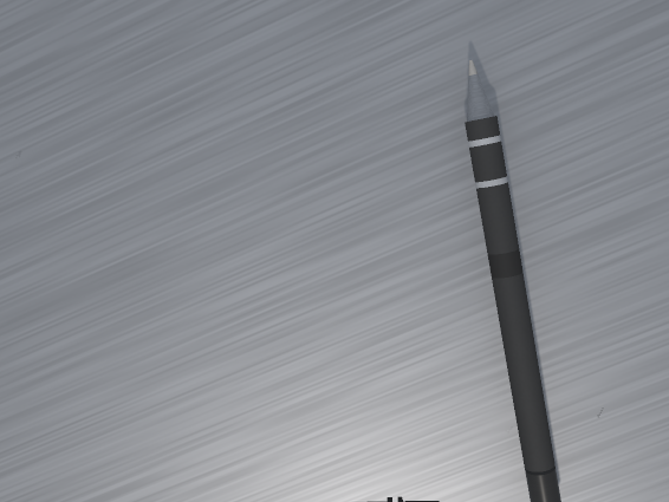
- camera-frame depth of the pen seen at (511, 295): 20 cm
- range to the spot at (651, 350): 21 cm
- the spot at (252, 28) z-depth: 21 cm
